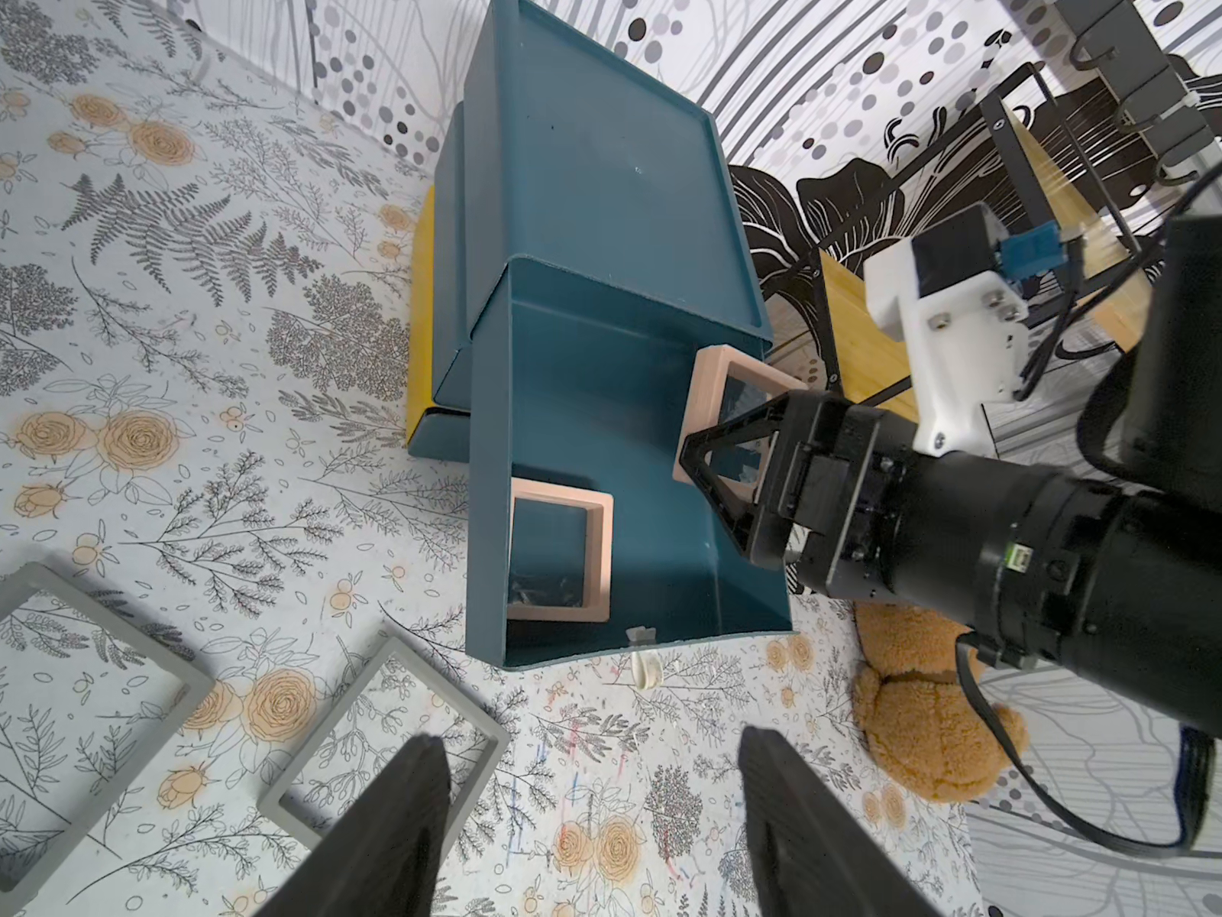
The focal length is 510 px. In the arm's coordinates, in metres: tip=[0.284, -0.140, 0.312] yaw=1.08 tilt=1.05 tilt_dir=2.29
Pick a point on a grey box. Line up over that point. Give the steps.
Grey box: pixel (395, 651)
Going straight down, the gripper lands at: (337, 745)
Gap right in the image ≈ 0.024 m
Gap up in the image ≈ 0.053 m
Image right, in the arm's axes = (cos(yaw), sin(yaw)) = (cos(1.08), sin(1.08)) = (0.471, 0.882)
Image up, in the arm's axes = (-sin(yaw), cos(yaw)) = (-0.882, 0.471)
Move = gap right × image right + gap up × image up = 0.024 × (0.471, 0.882) + 0.053 × (-0.882, 0.471) = (-0.035, 0.046) m
New position = tip + move = (0.284, -0.140) + (-0.035, 0.046) = (0.249, -0.094) m
Length of the move = √((-0.035)² + 0.046²) = 0.058 m
Lined up already (within 0.02 m)? 0.058 ≥ 0.02, so no
